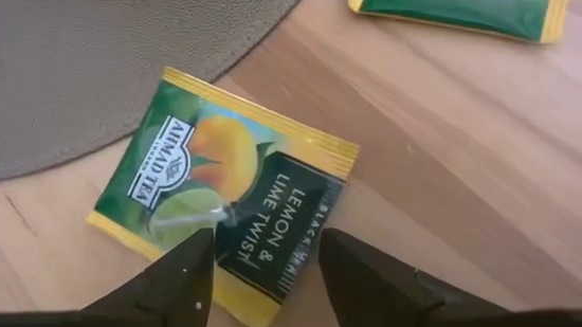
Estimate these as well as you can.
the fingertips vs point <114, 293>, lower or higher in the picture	higher
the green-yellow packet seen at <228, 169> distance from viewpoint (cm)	10.8
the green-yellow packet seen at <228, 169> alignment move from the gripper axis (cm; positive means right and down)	[-1.5, -2.2]
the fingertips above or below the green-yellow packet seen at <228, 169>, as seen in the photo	below
